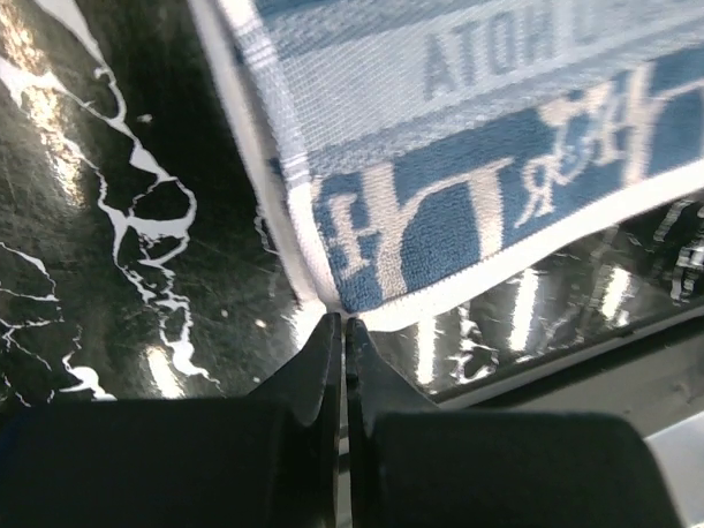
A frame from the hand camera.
Please determine how far apart the spot at pixel <558, 236> and the spot at pixel <312, 21> are. (in mm)
About 116 millimeters.
Please report the distance between the lens and the spot at pixel <476, 197>. (in mm)
About 151 millimeters.
The spot at pixel <561, 190> or the spot at pixel <301, 206>, which one's closer?
The spot at pixel <301, 206>.
Quick one: depth of the spot at pixel <417, 233>? (in mm)
About 150 millimeters.
Tell which is farther away: the spot at pixel <312, 21> or the spot at pixel <558, 236>.
The spot at pixel <558, 236>.
Distance of the spot at pixel <672, 63> from the lens? (in mm)
About 163 millimeters.
Let me check the distance from the spot at pixel <672, 63> to the spot at pixel <301, 206>. (in mm)
About 146 millimeters.
